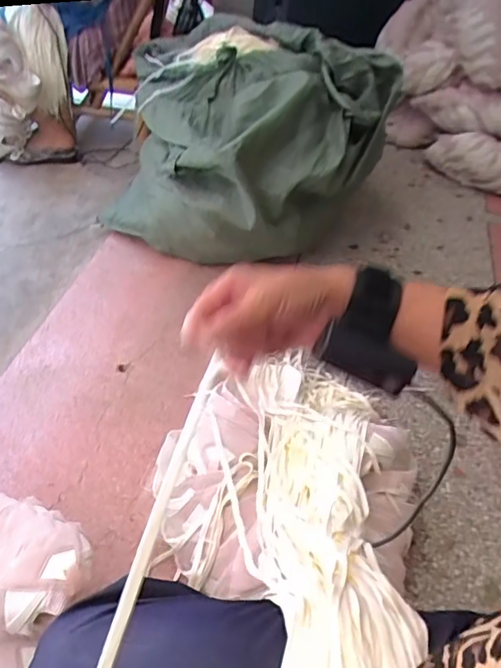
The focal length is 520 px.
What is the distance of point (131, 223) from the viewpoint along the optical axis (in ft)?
4.40

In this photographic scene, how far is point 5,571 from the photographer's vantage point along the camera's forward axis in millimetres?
627

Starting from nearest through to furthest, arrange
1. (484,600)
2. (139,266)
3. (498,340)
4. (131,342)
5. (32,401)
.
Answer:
(498,340), (484,600), (32,401), (131,342), (139,266)

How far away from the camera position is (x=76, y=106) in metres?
1.78

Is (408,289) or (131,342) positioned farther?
(131,342)

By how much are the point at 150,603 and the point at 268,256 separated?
0.92 metres

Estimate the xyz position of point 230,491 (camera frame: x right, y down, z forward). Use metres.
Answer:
(-0.030, 0.233, 0.776)

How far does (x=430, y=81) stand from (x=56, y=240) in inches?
55.92

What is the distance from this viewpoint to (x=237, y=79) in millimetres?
1193

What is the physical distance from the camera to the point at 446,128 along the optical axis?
1954 mm

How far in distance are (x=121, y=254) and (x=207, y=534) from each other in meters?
0.86

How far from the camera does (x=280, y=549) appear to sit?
594 millimetres

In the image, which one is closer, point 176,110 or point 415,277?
point 176,110

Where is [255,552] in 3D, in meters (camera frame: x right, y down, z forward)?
(0.006, 0.269, 0.645)

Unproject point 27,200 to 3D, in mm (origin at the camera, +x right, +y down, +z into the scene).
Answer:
(-659, -395, 1553)

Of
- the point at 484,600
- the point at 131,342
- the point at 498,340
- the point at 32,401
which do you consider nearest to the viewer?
the point at 498,340

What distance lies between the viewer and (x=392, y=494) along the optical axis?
33.19 inches

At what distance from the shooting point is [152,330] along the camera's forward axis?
1.22 metres

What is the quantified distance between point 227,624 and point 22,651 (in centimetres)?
40.4

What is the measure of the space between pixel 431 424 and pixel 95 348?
2.407 ft

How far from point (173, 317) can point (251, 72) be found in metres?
0.58

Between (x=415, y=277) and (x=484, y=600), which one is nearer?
(x=484, y=600)

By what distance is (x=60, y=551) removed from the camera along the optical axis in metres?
0.66
